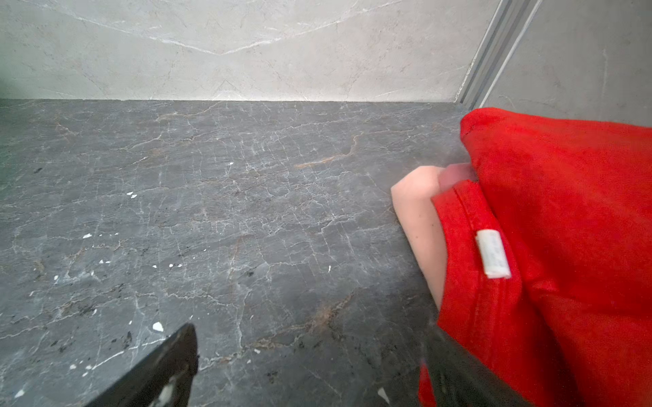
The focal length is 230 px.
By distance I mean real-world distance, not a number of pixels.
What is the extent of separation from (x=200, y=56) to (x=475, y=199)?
0.430 metres

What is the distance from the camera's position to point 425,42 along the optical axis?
37.6 centimetres

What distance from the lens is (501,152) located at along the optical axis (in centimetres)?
14.4

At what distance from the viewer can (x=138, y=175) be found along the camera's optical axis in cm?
26.8

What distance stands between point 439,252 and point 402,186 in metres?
0.078

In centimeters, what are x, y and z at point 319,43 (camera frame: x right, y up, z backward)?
(1.2, 24.4, -37.0)

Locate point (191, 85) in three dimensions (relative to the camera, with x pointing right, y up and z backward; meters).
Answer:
(-0.212, 0.196, -0.403)

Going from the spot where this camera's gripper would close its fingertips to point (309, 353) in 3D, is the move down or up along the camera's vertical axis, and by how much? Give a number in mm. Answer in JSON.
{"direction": "down", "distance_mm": 47}

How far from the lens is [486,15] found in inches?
13.95

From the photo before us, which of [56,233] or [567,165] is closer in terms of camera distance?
[567,165]

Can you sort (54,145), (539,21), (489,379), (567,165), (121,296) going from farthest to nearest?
1. (539,21)
2. (54,145)
3. (121,296)
4. (567,165)
5. (489,379)

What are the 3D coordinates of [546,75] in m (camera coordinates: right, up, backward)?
(0.327, 0.168, -0.319)

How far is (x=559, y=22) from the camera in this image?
0.301 m

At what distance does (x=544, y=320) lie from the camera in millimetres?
101

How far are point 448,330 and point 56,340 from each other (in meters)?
0.255

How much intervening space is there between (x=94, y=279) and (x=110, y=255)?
0.022 m

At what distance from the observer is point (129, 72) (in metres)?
0.385

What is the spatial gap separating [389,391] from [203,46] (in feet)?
1.536

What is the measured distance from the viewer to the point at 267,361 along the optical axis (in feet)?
0.507

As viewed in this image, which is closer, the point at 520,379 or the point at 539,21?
the point at 520,379

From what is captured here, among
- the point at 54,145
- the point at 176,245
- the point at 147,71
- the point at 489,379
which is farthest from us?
the point at 147,71

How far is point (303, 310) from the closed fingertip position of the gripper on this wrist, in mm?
86

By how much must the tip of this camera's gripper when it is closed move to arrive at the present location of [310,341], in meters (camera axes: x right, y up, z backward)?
(0.000, -0.041, -0.068)

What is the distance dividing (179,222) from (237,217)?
5.6cm

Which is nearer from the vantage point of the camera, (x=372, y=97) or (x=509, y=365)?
(x=509, y=365)

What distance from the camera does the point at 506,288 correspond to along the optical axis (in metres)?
0.115

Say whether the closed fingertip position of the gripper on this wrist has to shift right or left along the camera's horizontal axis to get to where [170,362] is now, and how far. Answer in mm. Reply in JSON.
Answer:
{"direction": "left", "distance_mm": 45}
